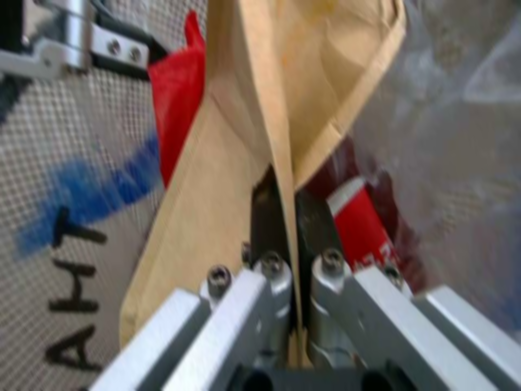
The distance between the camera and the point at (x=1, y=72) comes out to 119 millimeters.
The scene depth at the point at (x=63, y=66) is 131 millimeters.
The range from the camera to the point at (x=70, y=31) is 128 millimeters.
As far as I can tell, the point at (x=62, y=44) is 128 millimeters from the camera.
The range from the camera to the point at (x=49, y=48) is 124 millimeters.
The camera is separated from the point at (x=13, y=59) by 117 millimeters.
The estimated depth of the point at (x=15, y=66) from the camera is 119 millimeters.
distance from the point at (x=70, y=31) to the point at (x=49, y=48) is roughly 11 millimeters
